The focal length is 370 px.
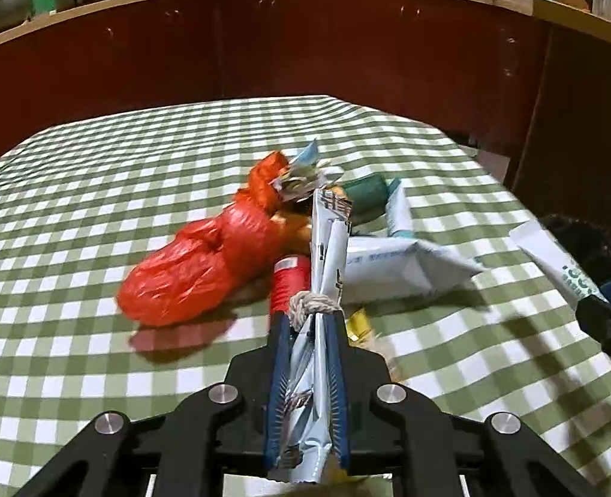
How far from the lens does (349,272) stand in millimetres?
193

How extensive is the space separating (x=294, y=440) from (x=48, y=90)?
4.706 ft

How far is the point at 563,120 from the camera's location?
1.725ft

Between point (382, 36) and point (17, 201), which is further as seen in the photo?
point (382, 36)

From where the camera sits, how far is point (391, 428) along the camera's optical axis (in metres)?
0.070

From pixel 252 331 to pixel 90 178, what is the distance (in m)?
0.266

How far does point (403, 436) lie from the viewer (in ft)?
0.216

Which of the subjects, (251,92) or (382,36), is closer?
(382,36)

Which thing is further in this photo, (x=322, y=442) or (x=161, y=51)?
(x=161, y=51)

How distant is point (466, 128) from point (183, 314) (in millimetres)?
1806

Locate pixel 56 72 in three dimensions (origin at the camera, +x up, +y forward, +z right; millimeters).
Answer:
(624, 1009, -909)

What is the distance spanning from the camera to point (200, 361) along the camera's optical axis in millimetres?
183

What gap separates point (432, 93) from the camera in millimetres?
1595

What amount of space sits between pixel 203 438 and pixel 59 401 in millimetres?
153

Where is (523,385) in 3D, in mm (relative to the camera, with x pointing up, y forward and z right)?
(-73, 160, 113)

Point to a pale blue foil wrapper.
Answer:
(330, 247)

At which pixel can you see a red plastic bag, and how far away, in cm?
[201,265], 18.8 cm

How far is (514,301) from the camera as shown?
0.203 m

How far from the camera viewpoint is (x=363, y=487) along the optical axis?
5.14 inches
